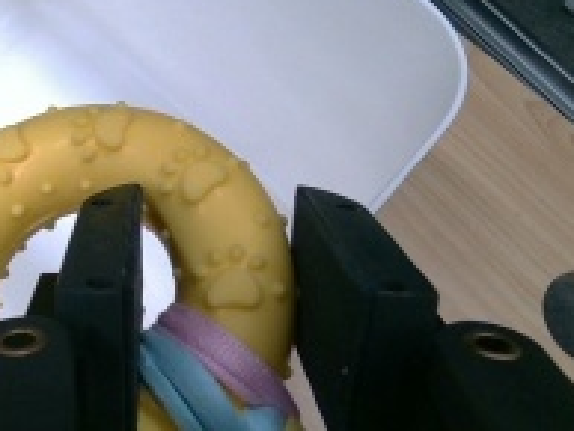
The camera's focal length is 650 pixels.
Operator: If I'm looking through this camera, how far away is the point at x=560, y=7 in centimetres? Just the number.
Robot: 130.8
Operator: Which is further into the scene, the point at x=165, y=46 or the point at x=251, y=319?
Robot: point at x=165, y=46
Operator: Is the point at x=78, y=304 in excess of 4 cm from the lens? Reply YES or NO.
Robot: YES
Operator: Is distance camera to the point at x=245, y=316 smaller than 20 cm? Reply YES or NO.
Robot: YES
Operator: What's nearer the camera in this picture, the point at x=423, y=170 or the point at x=191, y=280?
Robot: point at x=191, y=280
